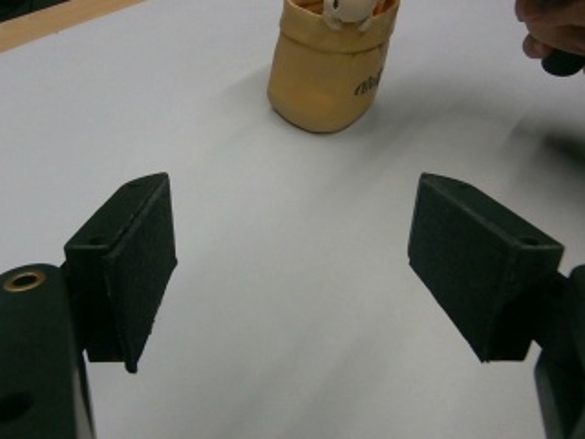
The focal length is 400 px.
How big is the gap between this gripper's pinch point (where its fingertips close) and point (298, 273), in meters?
0.108

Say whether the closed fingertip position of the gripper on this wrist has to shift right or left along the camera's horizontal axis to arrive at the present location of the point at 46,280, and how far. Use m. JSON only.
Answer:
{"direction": "left", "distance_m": 0.042}

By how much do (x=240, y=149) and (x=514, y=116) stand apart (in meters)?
0.212

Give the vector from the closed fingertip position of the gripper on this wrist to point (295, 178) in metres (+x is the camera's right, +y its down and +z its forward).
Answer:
(0.004, -0.022, 0.146)

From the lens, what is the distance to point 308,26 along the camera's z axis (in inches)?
9.17

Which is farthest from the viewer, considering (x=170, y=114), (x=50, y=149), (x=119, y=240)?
(x=170, y=114)

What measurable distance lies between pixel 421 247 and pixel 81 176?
0.707 ft

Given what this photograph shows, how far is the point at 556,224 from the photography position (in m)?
0.247

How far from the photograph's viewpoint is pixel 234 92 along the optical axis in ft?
1.007

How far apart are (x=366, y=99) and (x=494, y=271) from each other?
0.215 metres

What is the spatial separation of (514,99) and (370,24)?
0.547 feet

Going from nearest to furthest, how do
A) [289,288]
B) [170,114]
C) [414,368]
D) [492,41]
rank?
[414,368], [289,288], [170,114], [492,41]

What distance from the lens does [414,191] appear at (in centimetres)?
25.5

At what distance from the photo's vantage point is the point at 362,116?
0.984ft

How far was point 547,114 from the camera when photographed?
1.042 ft

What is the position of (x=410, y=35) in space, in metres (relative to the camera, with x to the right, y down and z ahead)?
(0.111, -0.175, 0.384)

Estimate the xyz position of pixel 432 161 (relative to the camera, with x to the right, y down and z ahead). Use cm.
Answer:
(9.3, -3.9, 27.3)

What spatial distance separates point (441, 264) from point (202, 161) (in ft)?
0.623

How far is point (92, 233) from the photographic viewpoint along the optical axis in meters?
0.075

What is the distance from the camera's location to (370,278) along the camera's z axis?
212mm

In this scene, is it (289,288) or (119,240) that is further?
(289,288)

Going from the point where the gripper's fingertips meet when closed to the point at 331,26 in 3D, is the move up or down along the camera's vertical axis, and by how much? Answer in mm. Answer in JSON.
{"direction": "up", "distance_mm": 104}

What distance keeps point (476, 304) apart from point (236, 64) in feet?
0.978

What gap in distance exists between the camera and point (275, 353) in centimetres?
18.2

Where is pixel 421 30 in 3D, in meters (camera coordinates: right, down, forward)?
(0.124, -0.184, 0.393)

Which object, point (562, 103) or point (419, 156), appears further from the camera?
point (562, 103)
